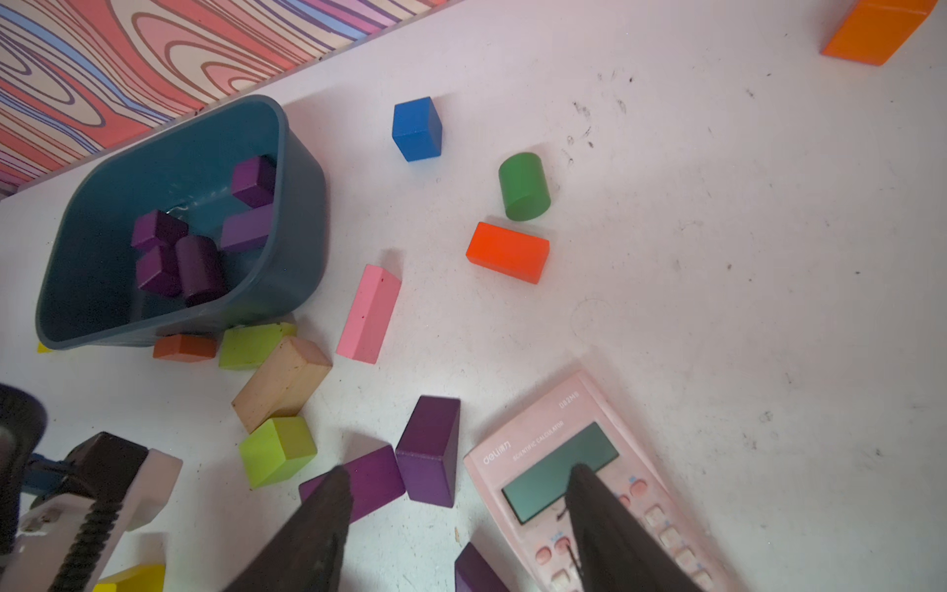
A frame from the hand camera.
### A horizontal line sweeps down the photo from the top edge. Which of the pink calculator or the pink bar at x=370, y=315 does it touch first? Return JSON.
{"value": "the pink bar"}

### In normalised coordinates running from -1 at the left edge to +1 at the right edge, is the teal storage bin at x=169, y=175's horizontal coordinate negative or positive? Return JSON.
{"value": "negative"}

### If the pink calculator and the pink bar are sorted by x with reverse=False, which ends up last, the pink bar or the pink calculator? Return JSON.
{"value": "the pink calculator"}

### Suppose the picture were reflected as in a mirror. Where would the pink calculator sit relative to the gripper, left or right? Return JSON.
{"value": "left"}

